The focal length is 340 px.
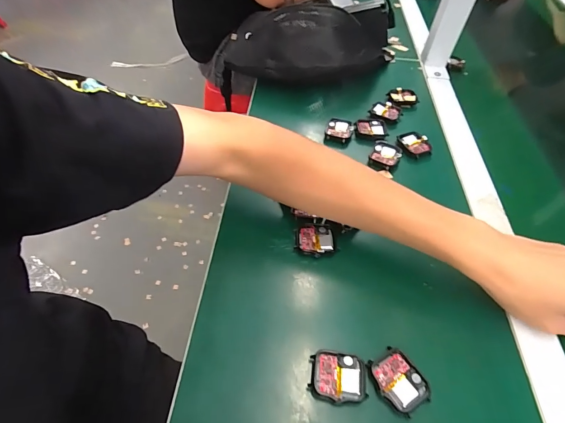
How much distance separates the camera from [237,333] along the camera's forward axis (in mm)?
313

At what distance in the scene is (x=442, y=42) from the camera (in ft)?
1.96

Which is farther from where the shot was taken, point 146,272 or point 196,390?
point 146,272

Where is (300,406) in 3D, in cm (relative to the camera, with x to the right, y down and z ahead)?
(1.5, 15.8, 27.4)

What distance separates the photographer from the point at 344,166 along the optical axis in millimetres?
311

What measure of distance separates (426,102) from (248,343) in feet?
1.55

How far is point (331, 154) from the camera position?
1.047 ft

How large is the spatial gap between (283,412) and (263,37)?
1.833 feet

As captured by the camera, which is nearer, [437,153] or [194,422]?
[194,422]

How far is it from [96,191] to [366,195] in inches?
8.91

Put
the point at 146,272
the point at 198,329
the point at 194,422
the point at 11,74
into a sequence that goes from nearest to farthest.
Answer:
1. the point at 11,74
2. the point at 194,422
3. the point at 198,329
4. the point at 146,272

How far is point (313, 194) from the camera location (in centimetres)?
31.8

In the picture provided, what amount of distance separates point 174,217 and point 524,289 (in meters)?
1.20

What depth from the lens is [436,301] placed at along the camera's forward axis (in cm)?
33.7

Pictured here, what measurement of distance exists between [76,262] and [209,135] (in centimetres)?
109.3

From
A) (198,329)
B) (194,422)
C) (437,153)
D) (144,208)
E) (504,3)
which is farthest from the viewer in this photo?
(504,3)

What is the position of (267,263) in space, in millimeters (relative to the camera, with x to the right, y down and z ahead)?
(-16, 55, 358)

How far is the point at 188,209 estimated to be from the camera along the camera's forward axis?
1338 millimetres

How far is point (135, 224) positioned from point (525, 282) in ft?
4.10

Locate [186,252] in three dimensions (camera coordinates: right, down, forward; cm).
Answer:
(-34.8, 14.8, 121.4)

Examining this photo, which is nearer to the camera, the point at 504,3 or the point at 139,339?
the point at 139,339

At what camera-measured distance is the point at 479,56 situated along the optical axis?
5.861ft

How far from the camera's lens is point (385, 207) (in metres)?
0.30
